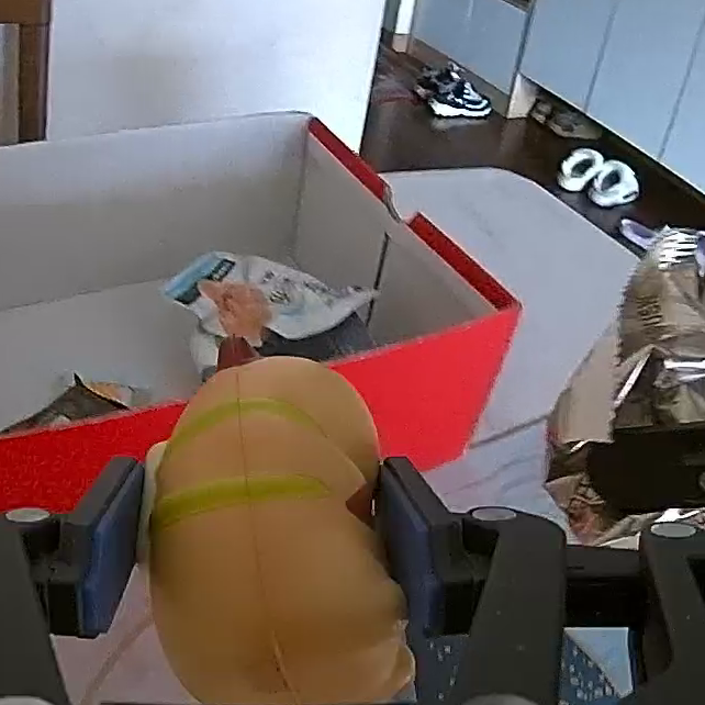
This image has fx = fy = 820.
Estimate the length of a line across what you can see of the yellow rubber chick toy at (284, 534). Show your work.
True span ≈ 3.7 cm
Edge pixels: (147, 554), (370, 522)
Span in pixels = √((370 − 147)² + (554 − 522)²) = 225 px
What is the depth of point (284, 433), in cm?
13.7
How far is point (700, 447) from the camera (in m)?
0.147
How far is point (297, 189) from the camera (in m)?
0.537
